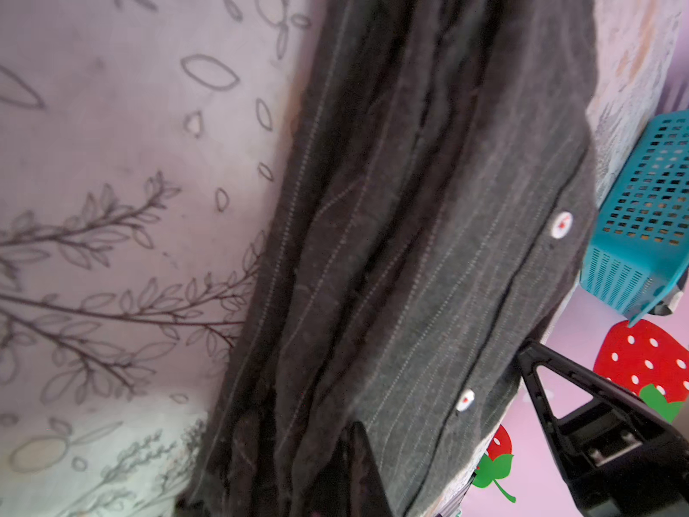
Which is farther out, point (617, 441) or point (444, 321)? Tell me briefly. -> I'd go with point (617, 441).
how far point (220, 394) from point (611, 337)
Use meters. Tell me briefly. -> Roughly 0.786m in a straight line.
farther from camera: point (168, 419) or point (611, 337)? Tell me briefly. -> It would be point (611, 337).
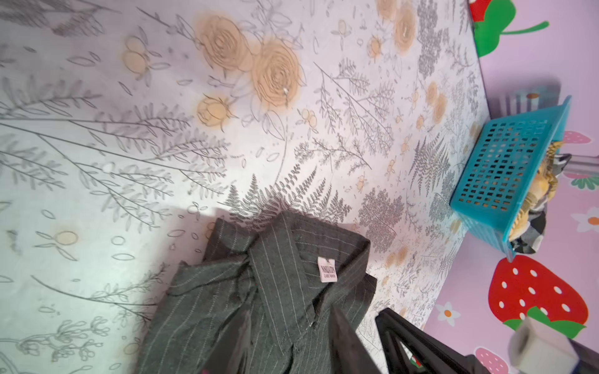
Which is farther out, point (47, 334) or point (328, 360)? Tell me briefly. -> I'd go with point (328, 360).
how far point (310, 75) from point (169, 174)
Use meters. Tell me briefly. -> Roughly 0.129m in a straight line.
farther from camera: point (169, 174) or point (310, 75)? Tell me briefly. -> It would be point (310, 75).
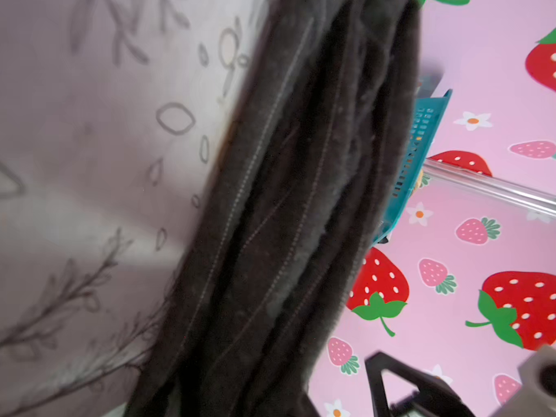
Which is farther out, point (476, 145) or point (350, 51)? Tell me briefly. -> I'd go with point (476, 145).
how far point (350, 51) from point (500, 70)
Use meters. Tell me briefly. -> Roughly 0.590m in a straight line.
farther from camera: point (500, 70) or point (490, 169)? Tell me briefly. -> It would be point (490, 169).
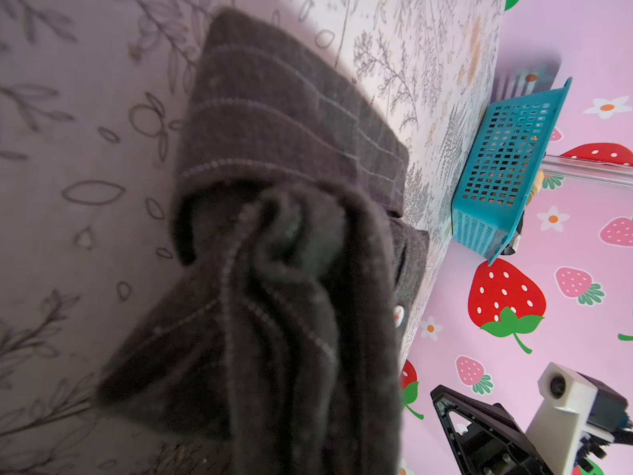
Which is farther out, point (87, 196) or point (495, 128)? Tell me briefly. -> I'd go with point (495, 128).
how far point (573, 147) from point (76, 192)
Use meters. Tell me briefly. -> Roughly 0.857m in a straight line.
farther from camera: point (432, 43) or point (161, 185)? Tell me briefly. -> It would be point (432, 43).
